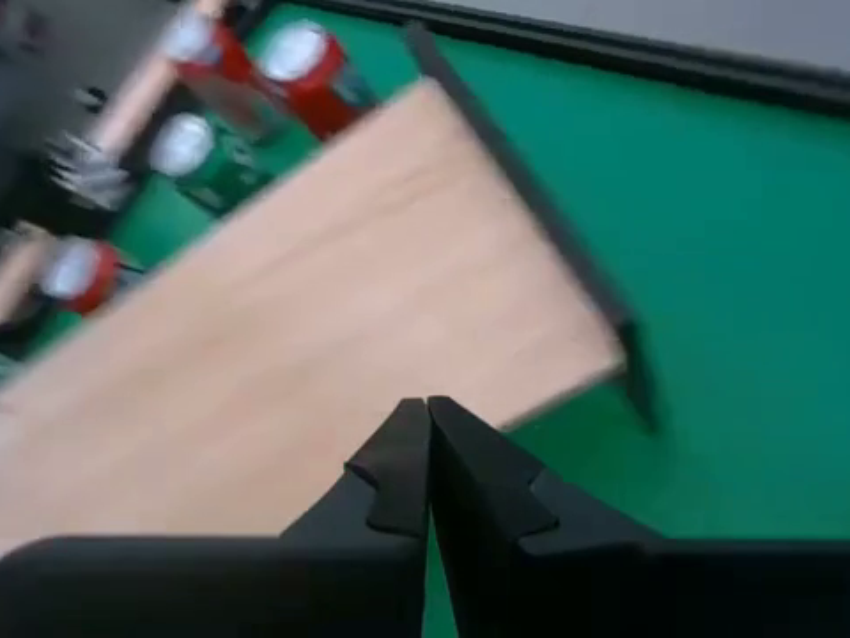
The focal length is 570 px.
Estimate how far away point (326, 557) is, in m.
0.03
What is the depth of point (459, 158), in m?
0.30
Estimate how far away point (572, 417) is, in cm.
36.7
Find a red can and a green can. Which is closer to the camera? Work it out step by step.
Red can: at (216, 70), depth: about 51.7 cm
Green can: at (200, 153), depth: about 44.3 cm
Comparison: 44.3 < 51.7
Closer to the camera: green can
